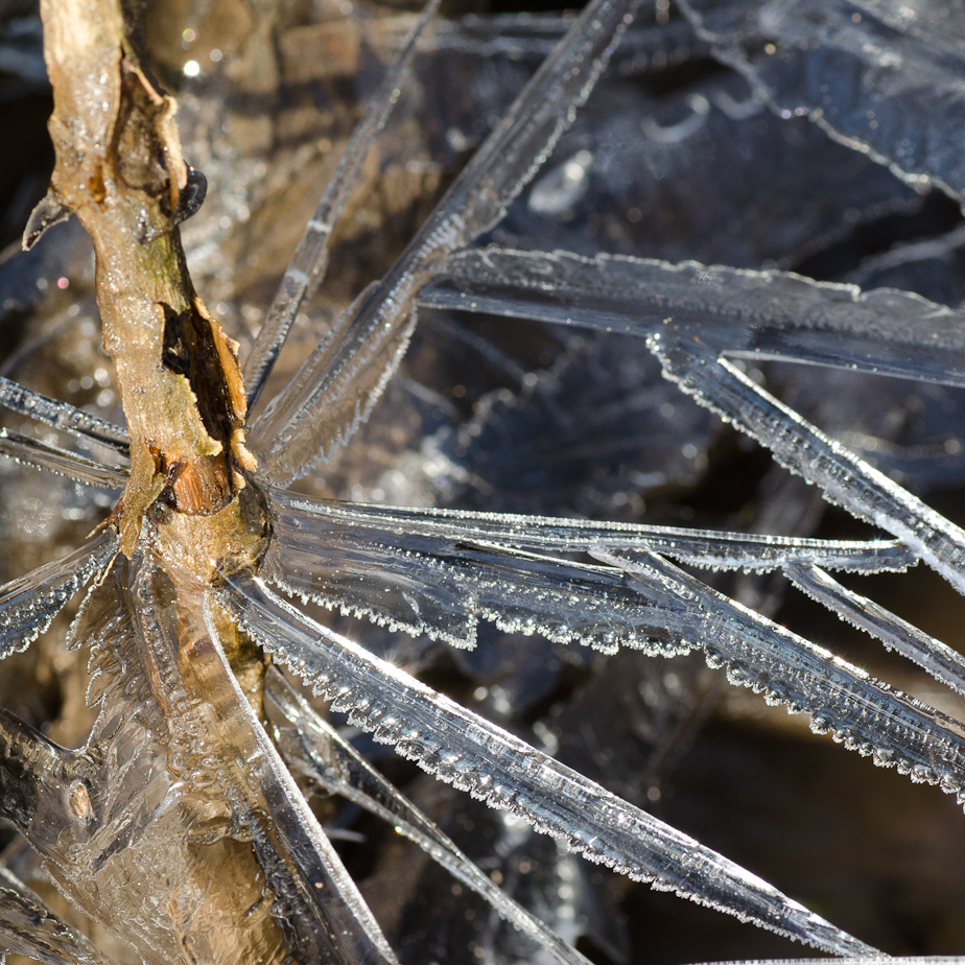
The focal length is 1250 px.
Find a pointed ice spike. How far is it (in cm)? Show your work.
Position in the image: (516, 775)
Opposite edges: (219, 594), (871, 950)
Span in pixels = sqrt((871 - 219)**2 + (950 - 594)**2) = 743 px
Physical span ~ 5.1 cm
Distance from the camera = focal length * physical span / span in pixels = 1250 * 5.1 / 743 = 8.6 cm
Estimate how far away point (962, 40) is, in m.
0.128
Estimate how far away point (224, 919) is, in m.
0.083
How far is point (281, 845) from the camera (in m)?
0.084
